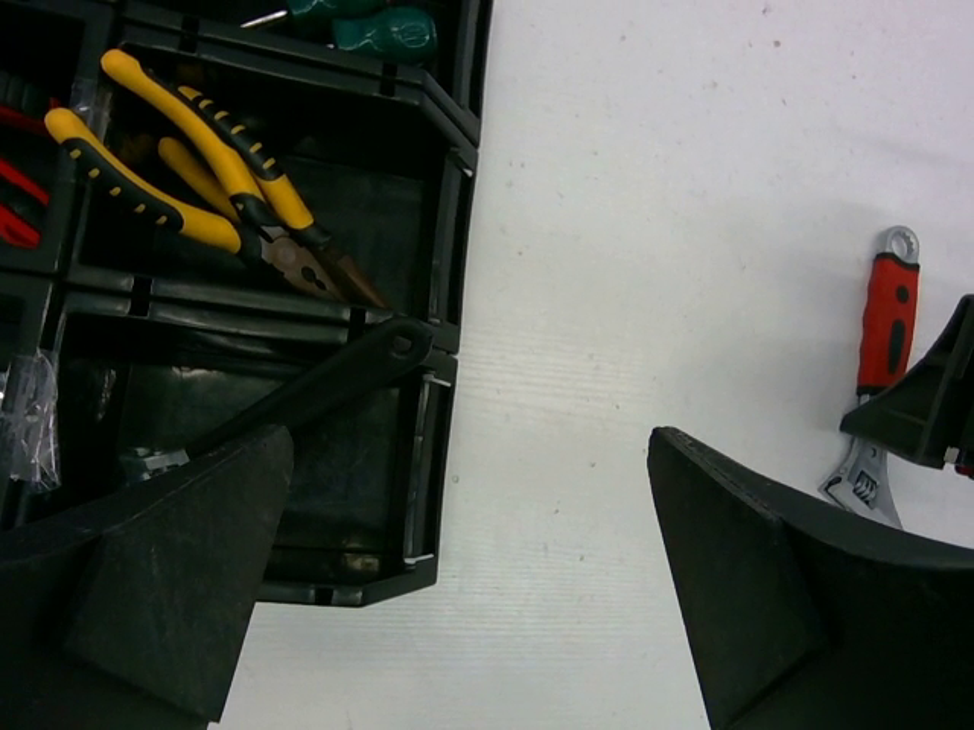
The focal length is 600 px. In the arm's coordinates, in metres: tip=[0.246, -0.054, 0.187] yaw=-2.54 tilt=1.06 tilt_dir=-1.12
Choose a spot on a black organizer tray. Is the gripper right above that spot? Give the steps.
Black organizer tray: at (52, 38)
Where the gripper would land: (403, 453)
Offset right in the image ≈ -0.159 m
Offset up in the image ≈ 0.177 m
Image right, in the arm's axes = (cos(yaw), sin(yaw)) = (cos(-2.54), sin(-2.54)) = (-0.824, -0.566)
Image up, in the arm's axes = (-sin(yaw), cos(yaw)) = (0.566, -0.824)
Move = offset right × image right + offset up × image up = -0.159 × (-0.824, -0.566) + 0.177 × (0.566, -0.824) = (0.231, -0.056) m
Goal = tip + move = (0.246, -0.054) + (0.231, -0.056) = (0.477, -0.110) m
Length of the move = √(0.231² + (-0.056)²) = 0.238 m
Lined up (within 0.02 m)? 0.238 ≥ 0.02, so no
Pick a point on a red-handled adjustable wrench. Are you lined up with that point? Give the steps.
Red-handled adjustable wrench: at (857, 485)
Where the gripper would land: (403, 453)
Offset right in the image ≈ 0.308 m
Offset up in the image ≈ -0.023 m
Image right, in the arm's axes = (cos(yaw), sin(yaw)) = (cos(-2.54), sin(-2.54)) = (-0.824, -0.566)
Image up, in the arm's axes = (-sin(yaw), cos(yaw)) = (0.566, -0.824)
Move = offset right × image right + offset up × image up = 0.308 × (-0.824, -0.566) + (-0.023) × (0.566, -0.824) = (-0.267, -0.155) m
Goal = tip + move = (0.246, -0.054) + (-0.267, -0.155) = (-0.021, -0.209) m
Length of the move = √((-0.267)² + (-0.155)²) = 0.309 m
Lined up (within 0.02 m)? 0.309 ≥ 0.02, so no
